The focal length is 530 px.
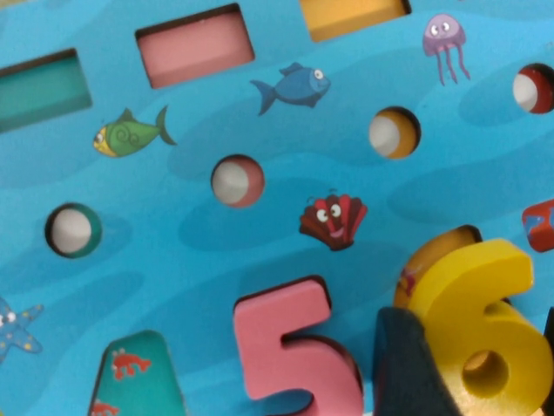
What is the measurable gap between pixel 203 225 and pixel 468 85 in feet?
0.237

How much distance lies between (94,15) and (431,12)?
0.261ft

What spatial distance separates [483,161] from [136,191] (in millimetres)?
84

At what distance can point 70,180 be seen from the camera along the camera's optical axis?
0.409ft

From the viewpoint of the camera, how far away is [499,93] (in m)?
0.130

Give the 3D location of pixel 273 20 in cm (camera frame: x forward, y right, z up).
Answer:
(12.7, -0.1, 4.5)

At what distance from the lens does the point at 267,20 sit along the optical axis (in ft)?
0.416

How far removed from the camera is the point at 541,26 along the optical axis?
0.130m

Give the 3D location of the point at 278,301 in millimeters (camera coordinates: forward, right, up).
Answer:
(121, 0, -21)

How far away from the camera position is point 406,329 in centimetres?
10.0

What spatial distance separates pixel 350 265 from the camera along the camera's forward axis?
0.128m

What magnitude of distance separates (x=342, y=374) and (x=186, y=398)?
38mm

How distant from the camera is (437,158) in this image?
12.9 cm

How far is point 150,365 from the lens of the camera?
0.419 ft

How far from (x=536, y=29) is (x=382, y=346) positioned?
0.089 metres

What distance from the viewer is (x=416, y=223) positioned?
129 mm

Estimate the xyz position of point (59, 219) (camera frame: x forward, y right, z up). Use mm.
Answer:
(126, -51, -3)

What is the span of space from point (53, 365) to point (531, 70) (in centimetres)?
13.6
